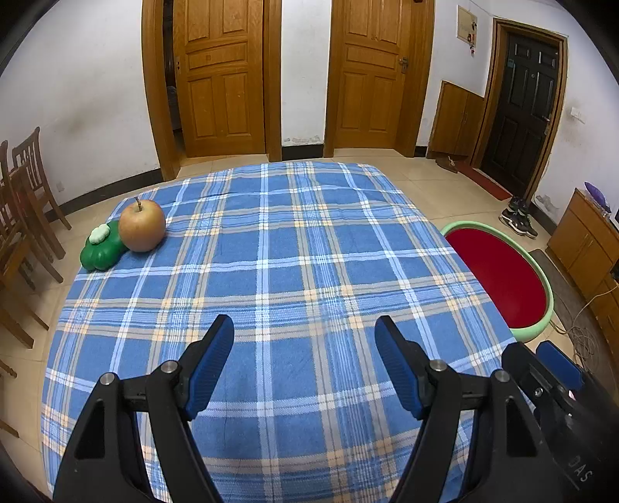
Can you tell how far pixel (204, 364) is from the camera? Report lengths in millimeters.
76 mm, roughly.
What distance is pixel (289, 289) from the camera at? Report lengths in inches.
Roughly 9.2 in.
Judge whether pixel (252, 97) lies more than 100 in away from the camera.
No.
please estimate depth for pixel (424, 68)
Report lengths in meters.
Maybe 1.423 m.
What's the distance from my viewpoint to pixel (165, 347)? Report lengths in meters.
I'd estimate 0.178 m.
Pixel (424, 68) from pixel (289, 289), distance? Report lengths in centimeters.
~233.7 cm
